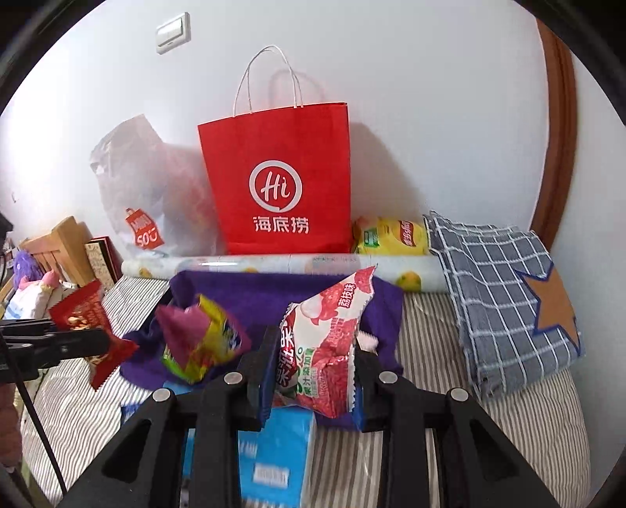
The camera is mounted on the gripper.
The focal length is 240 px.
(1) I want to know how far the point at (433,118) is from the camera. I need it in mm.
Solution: 320
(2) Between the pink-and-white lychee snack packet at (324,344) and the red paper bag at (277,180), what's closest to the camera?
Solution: pink-and-white lychee snack packet
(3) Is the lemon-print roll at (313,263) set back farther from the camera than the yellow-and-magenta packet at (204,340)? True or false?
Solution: true
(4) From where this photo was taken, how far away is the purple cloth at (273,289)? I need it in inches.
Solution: 14.5
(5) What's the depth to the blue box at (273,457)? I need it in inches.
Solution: 5.5
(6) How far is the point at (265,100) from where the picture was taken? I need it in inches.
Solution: 13.6
